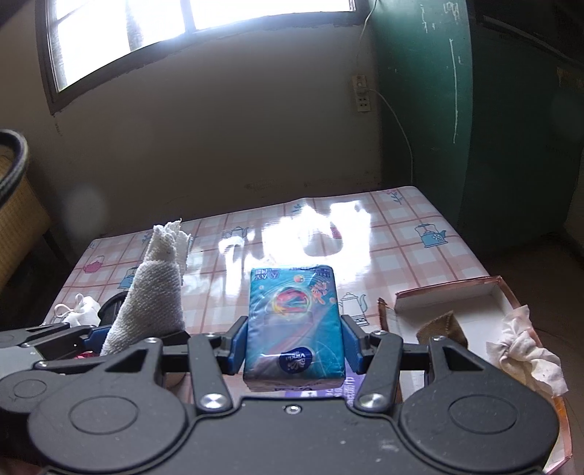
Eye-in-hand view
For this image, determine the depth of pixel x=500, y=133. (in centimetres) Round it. about 53 centimetres
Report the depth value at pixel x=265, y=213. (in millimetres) about 586 millimetres
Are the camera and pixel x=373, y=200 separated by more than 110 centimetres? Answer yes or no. no
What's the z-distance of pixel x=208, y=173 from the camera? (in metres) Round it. about 1.10 metres
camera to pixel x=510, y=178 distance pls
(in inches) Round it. about 24 inches
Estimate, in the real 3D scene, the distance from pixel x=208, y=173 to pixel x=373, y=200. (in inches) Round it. about 31 inches
